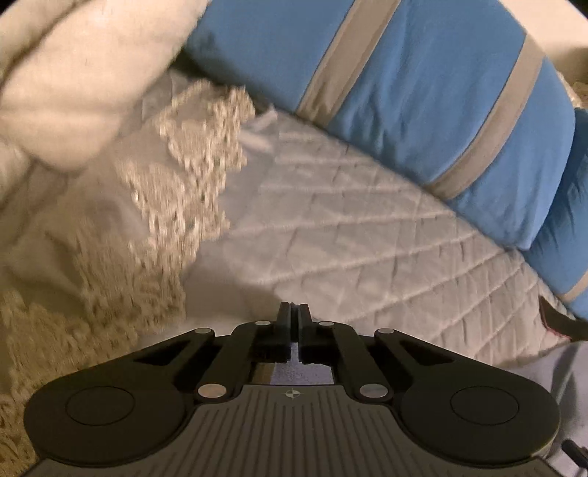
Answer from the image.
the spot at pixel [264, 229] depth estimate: 9 in
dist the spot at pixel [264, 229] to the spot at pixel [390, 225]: 6 in
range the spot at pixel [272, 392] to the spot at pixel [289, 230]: 7 in
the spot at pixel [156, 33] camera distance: 7 in
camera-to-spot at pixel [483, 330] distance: 10 in
